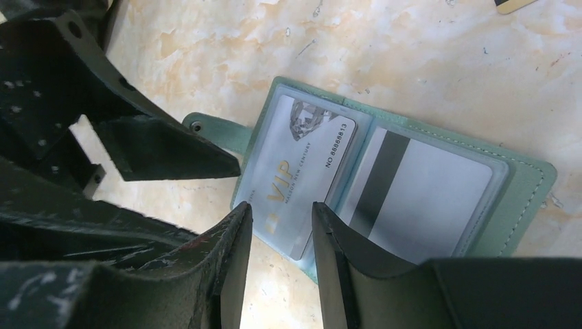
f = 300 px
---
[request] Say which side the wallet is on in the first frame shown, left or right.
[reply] right
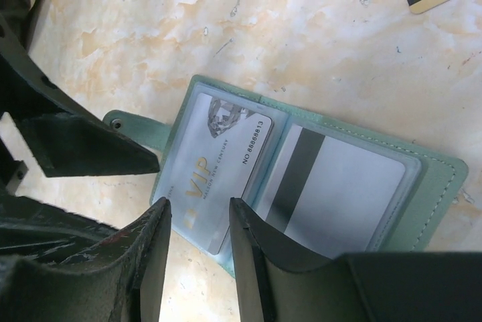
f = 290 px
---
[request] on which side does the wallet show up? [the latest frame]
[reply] right
